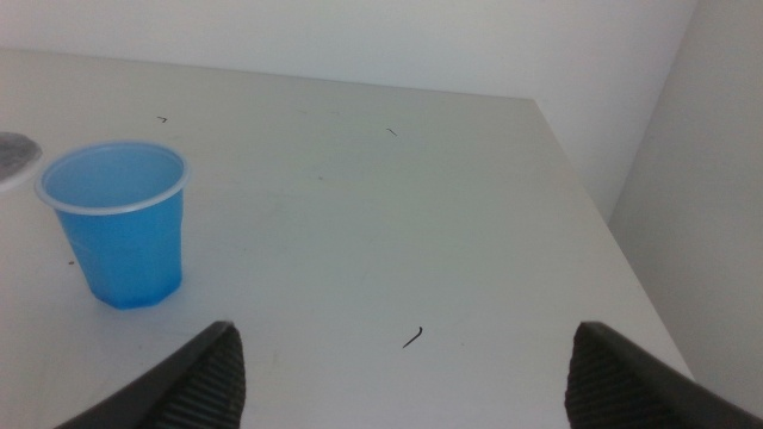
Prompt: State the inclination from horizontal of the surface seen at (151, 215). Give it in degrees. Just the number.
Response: 79

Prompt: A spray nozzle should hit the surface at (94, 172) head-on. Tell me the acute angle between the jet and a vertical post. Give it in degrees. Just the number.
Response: 61

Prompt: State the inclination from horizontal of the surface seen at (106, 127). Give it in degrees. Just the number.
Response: 0

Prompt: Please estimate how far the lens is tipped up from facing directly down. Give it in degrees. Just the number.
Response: 56

